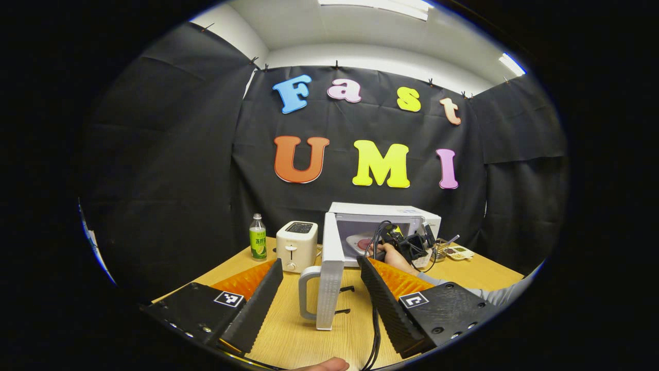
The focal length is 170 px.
**Question:** Compute the depth of the spot at <454, 256> in camera coordinates.
**Answer:** 20.3 inches

**Question:** Looking at this photo, is the spot at <433, 271> farther from the camera than the spot at <212, 98>?
**Answer:** no

**Question:** If I'm looking through this camera, how far away is the spot at <213, 205>?
**Answer:** 28.6 inches

**Question:** please estimate depth for the spot at <406, 102>
**Answer:** 35.0 inches

**Question:** Taking depth into account, what's the distance between the spot at <454, 256> and the spot at <459, 150>?
**Answer:** 31.4 inches

**Question:** what is distance of the spot at <365, 112> to the camera
**Answer:** 35.5 inches

